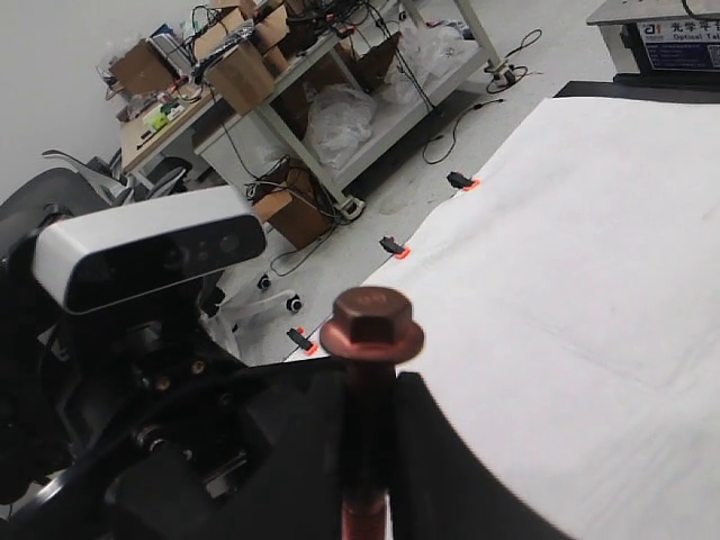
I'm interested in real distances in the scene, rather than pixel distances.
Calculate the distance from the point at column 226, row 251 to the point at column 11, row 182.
3.99 meters

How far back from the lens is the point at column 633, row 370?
0.41 meters

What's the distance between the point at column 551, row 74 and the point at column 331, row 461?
2.47 meters

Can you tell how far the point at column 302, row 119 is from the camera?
2.74 meters

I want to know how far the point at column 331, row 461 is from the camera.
0.08 meters

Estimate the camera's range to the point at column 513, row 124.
2.21 meters

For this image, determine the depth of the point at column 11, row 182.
3.51 meters

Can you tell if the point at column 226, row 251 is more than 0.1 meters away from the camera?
Yes

